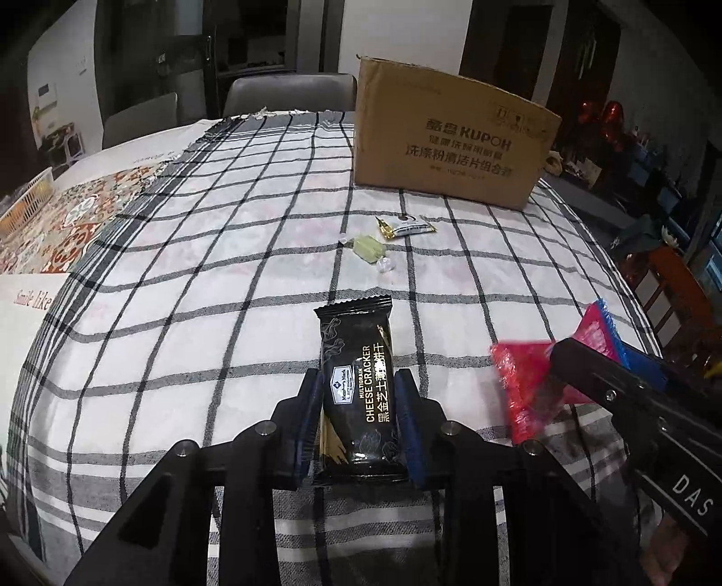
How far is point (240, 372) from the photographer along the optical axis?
0.152m

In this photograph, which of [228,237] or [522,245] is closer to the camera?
[228,237]

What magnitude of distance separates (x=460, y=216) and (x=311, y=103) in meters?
0.573

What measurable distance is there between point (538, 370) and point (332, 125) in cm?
56.3

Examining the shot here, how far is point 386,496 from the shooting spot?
0.116 meters

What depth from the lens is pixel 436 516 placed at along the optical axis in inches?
4.30

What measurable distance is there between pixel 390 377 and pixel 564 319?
0.643 ft

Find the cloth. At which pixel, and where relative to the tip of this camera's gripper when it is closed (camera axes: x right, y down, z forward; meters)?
(190, 280), offset (-0.135, -0.056, 0.063)

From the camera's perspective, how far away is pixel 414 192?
12.03 inches

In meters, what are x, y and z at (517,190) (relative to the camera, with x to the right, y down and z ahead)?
(0.205, -0.150, 0.291)

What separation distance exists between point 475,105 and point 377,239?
182 mm

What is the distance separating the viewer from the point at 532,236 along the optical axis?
28.3cm

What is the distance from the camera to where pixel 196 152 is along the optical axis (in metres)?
0.377

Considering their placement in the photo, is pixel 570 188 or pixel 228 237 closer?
pixel 228 237

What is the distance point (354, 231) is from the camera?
0.244 m

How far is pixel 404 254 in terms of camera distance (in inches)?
9.08

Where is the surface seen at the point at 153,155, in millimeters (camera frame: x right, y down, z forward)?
(-422, -313, 392)
